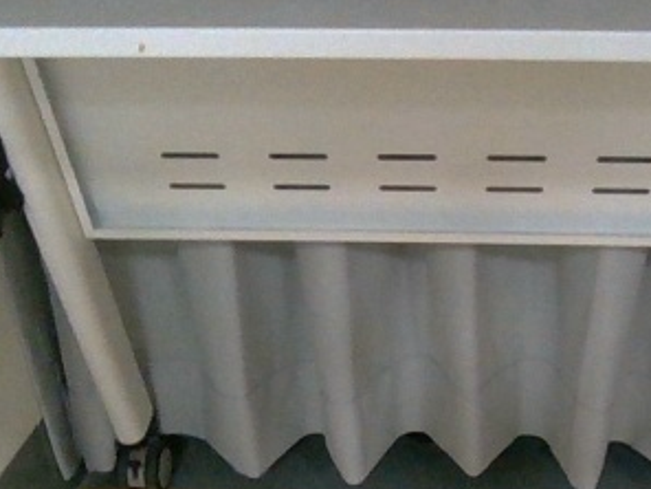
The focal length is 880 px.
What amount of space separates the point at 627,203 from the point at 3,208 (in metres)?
0.500

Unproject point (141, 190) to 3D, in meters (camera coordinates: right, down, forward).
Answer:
(-0.150, -0.042, 0.755)

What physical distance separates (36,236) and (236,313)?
0.181 metres

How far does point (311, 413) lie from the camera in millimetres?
911

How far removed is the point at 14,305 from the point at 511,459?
0.536 m

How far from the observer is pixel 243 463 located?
0.896 m

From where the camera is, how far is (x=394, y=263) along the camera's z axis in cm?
79.0

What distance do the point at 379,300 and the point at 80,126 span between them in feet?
0.965

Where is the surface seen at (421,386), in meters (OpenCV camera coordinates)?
(0.096, 0.142, 0.865)

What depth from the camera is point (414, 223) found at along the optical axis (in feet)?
2.477

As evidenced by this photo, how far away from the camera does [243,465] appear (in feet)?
2.944

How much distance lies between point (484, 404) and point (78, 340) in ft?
1.269

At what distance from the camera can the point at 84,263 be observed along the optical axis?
30.77 inches

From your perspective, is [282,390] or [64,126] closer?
[64,126]

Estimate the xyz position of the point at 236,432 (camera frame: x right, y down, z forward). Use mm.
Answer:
(-88, 189, 877)

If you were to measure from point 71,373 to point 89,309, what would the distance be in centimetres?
10.8

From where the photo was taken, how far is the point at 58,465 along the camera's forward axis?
3.051ft

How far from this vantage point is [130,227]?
76.6 cm

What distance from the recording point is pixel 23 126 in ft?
2.251
